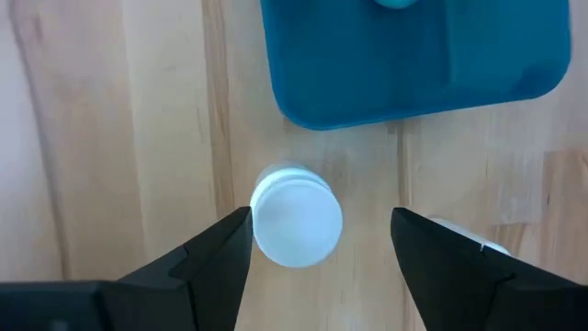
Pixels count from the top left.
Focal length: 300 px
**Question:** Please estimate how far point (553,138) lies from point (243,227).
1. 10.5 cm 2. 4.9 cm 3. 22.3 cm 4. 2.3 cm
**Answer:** 3

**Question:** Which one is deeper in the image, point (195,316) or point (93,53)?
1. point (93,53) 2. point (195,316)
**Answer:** 1

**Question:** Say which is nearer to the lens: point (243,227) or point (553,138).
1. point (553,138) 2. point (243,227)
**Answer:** 2

